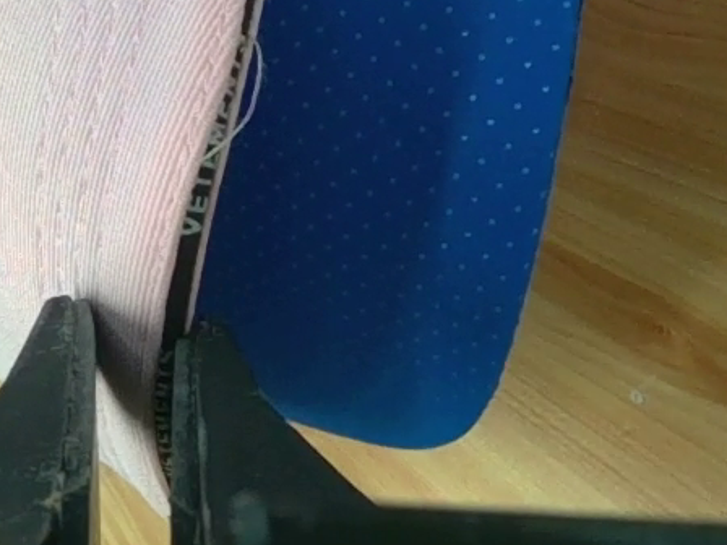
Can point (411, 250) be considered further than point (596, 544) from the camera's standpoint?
Yes

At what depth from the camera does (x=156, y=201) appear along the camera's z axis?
11.7 cm

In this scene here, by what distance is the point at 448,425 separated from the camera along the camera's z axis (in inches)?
6.40

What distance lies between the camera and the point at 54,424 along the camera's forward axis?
0.10 meters

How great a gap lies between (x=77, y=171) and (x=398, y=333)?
0.178ft

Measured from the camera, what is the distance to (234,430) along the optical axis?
0.320 feet

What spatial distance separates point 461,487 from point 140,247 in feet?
0.60

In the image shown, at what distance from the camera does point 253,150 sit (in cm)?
14.6

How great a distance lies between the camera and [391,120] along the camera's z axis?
14.2cm

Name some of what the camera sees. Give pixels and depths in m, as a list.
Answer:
- royal blue hat [395,49]: 0.139 m

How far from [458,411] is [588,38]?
0.14m

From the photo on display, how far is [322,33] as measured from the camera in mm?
140

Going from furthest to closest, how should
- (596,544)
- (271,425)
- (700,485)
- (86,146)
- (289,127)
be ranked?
1. (700,485)
2. (289,127)
3. (86,146)
4. (271,425)
5. (596,544)

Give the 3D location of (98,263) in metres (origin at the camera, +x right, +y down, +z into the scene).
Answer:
(-0.032, -0.001, 0.123)

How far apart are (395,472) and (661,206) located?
10.6cm

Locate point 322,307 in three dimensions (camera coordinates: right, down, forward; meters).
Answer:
(-0.007, 0.005, 0.153)

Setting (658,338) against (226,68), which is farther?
(658,338)

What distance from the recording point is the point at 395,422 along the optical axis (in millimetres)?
162
